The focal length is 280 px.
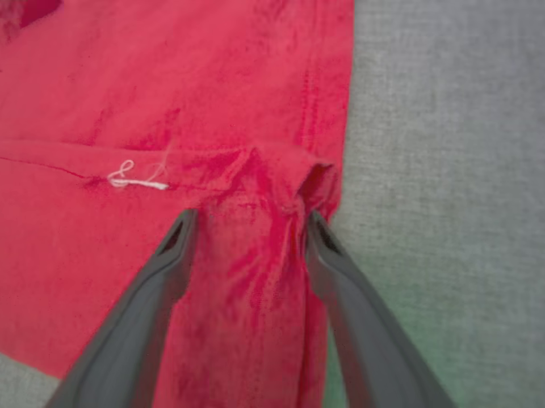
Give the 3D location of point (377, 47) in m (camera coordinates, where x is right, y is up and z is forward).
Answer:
(0.046, 0.069, 0.125)

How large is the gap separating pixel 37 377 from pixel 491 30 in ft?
0.793

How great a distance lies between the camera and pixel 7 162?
0.417ft

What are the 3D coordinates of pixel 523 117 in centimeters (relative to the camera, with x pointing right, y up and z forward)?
(9.3, 3.2, 10.8)

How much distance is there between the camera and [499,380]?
0.284 ft

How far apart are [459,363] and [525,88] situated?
105mm

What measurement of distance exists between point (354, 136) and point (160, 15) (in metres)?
0.129

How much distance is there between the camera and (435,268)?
3.79 inches

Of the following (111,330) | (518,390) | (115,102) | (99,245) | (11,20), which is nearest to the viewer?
(111,330)

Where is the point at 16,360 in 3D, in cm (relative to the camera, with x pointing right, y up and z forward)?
(-10.9, -6.8, 10.5)

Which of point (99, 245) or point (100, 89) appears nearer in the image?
point (99, 245)

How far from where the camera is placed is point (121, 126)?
0.414ft

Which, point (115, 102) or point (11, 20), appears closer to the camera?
point (115, 102)

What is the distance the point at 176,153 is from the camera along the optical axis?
0.375 ft

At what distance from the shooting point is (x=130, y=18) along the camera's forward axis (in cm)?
15.3

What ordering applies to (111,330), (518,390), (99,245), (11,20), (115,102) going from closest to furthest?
(111,330), (518,390), (99,245), (115,102), (11,20)

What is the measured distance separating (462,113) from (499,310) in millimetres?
71

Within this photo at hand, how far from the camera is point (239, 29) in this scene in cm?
13.1

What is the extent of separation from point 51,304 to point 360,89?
6.19 inches

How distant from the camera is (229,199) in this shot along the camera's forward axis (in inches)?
4.22

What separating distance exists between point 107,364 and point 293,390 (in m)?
0.059

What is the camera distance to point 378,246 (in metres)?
0.100

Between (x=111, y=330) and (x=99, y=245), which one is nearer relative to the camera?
(x=111, y=330)
